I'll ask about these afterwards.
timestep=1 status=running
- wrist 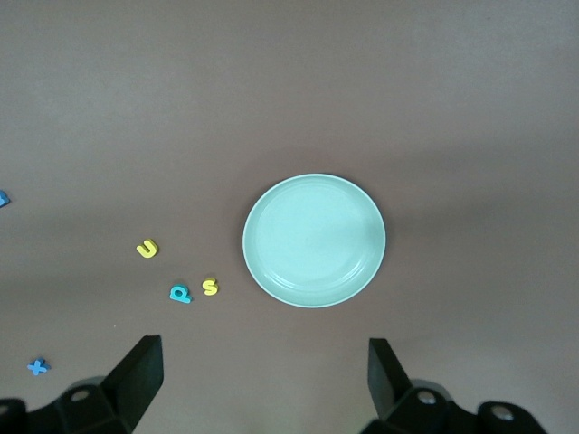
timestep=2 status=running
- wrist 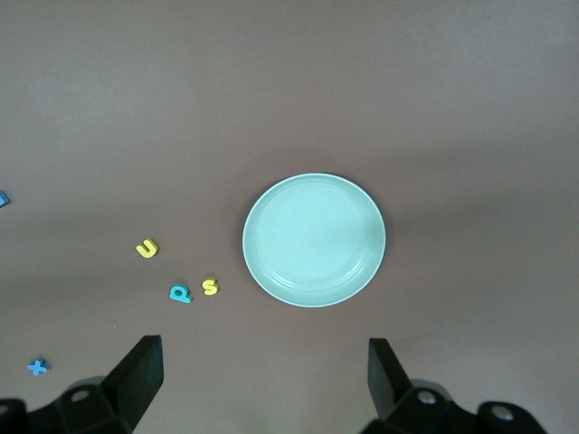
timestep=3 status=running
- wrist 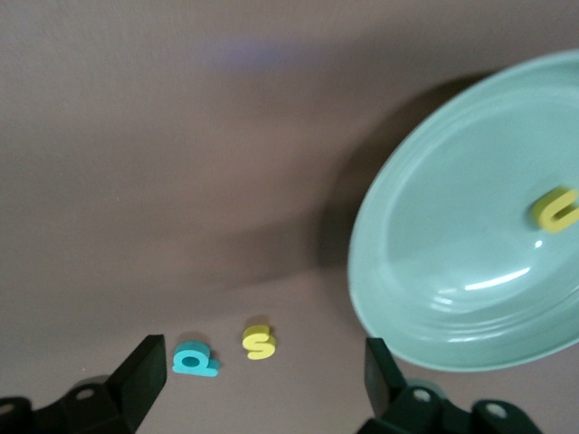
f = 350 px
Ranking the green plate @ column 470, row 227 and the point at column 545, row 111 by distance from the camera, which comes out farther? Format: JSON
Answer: {"result": "green plate @ column 470, row 227"}
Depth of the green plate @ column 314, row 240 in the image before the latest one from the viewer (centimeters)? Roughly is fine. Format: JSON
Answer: {"result_cm": 50}
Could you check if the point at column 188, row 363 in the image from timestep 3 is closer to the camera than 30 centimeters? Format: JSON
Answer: {"result": true}
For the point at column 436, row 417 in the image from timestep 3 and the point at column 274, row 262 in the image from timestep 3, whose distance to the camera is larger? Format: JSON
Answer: {"result": "point at column 274, row 262 in the image from timestep 3"}
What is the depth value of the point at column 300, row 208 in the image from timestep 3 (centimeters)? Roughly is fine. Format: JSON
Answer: {"result_cm": 20}
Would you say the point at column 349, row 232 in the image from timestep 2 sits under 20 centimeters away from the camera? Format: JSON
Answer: {"result": false}
